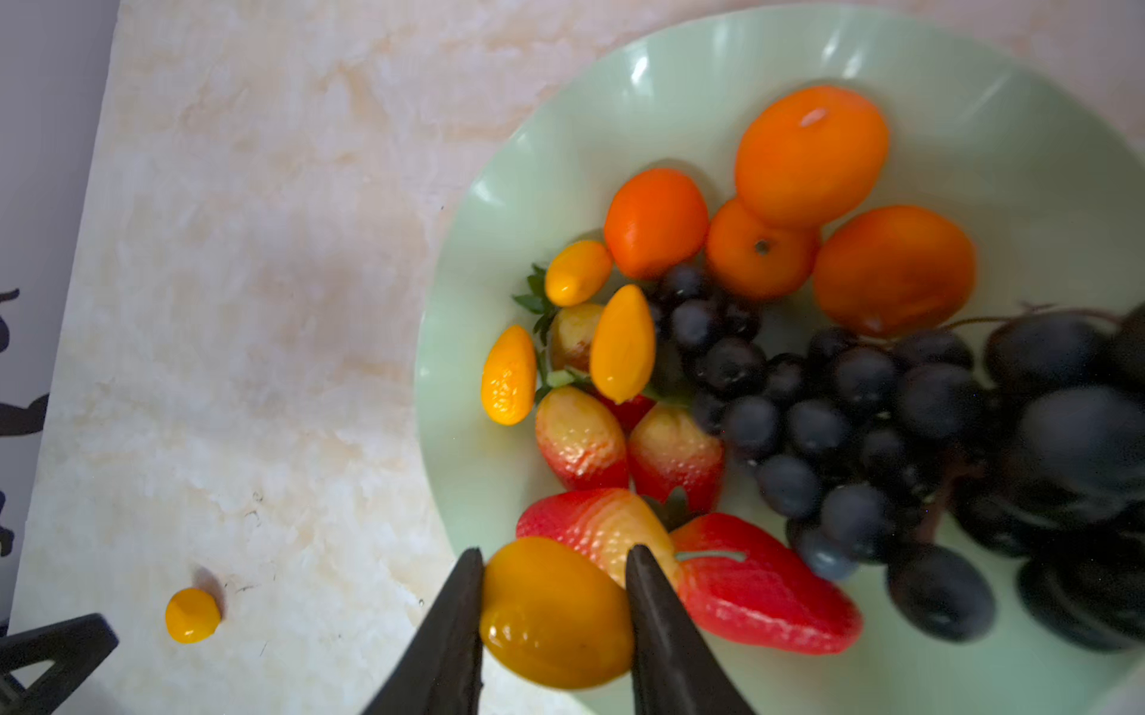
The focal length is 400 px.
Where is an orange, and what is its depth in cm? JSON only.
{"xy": [817, 142], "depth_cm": 12.1}
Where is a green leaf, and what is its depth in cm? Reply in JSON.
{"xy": [526, 301], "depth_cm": 17.4}
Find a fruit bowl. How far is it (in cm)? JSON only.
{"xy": [1003, 157], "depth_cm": 11.2}
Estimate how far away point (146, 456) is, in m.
0.321
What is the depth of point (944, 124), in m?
0.117
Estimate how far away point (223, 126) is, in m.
0.313
